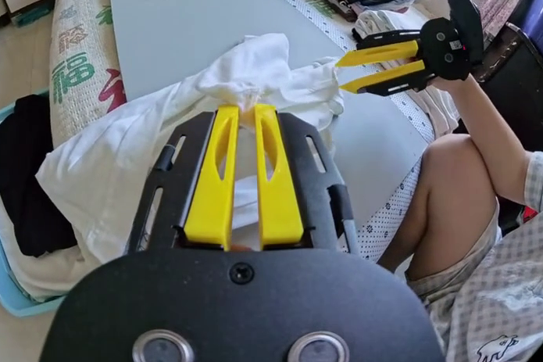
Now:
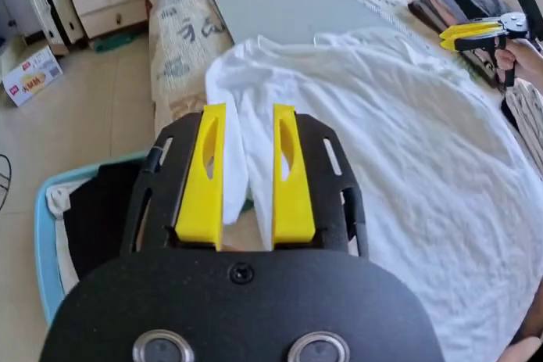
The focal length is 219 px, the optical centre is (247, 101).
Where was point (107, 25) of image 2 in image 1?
out of view
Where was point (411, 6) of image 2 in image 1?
out of view
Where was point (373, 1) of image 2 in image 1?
out of view
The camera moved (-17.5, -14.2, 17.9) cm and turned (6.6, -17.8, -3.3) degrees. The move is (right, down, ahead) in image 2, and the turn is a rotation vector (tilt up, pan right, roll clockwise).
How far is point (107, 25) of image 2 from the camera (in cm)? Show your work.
Same point in image 1: out of view, so can't triangulate
Depth by eye ≈ 134.9 cm
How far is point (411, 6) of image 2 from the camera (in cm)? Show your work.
Same point in image 1: out of view, so can't triangulate
Depth by eye ≈ 68.0 cm
